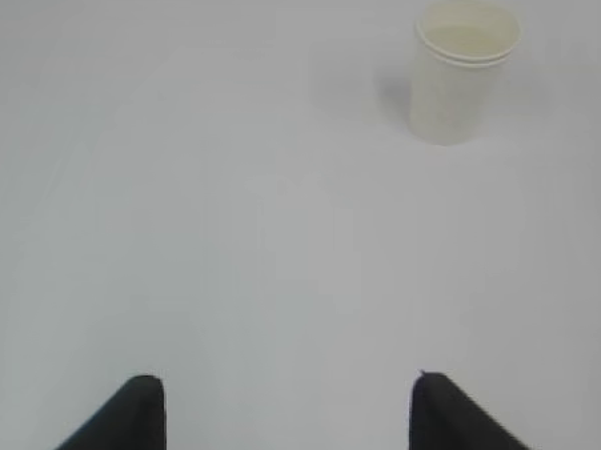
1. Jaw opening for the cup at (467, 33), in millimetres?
57 millimetres.
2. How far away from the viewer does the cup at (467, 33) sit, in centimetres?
48.0 centimetres.
